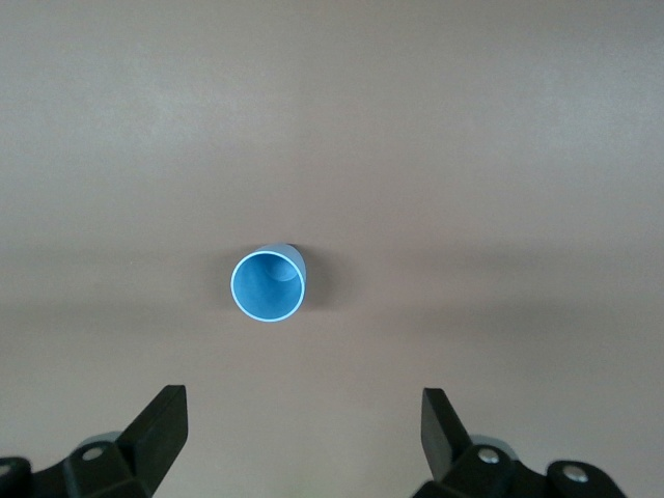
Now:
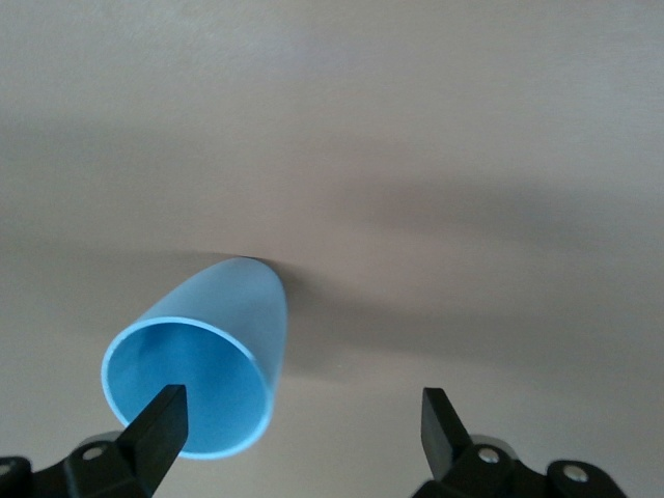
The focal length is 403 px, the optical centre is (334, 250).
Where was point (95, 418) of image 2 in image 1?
[201, 356]
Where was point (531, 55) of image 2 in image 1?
[400, 129]
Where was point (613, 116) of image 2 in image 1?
[444, 150]
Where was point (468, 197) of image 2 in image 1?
[386, 197]
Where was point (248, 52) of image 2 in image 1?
[273, 145]
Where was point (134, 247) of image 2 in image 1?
[222, 247]
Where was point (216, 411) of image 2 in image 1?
[277, 308]
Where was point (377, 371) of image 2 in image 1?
[358, 300]
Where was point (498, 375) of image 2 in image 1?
[424, 292]
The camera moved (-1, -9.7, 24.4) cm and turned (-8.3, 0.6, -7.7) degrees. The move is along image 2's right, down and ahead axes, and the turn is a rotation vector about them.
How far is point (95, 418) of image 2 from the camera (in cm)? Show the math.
Match in image 1: (201, 356)
Lens distortion: small
Corrected for the turn = (201, 356) rotated by (8.3, -0.6, 7.7) degrees = (191, 277)
Disparity in y = 277 - 418 = -141 px
Pixels from centre = 277 - 250 = 27 px
Depth = (focal length × move down - pixels from centre × move ahead) / disparity = (403 × (-9.7) - 27 × 24.4) / (-141) = (-3909.1 - 658.8) / (-141) = -4567.9 / (-141) = 32.4 cm
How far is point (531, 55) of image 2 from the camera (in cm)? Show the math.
Match in image 1: (400, 129)
Lens distortion: small
Corrected for the turn = (400, 129) rotated by (8.3, -0.6, 7.7) degrees = (420, 73)
Disparity in x = 420 - 531 = -111 px
Pixels from centre = 420 - 334 = 86 px
Depth = (focal length × move right - pixels from centre × move ahead) / disparity = (403 × (-1) - 86 × 24.4) / (-111) = (-403 - 2098.4) / (-111) = -2501.4 / (-111) = 22.5 cm
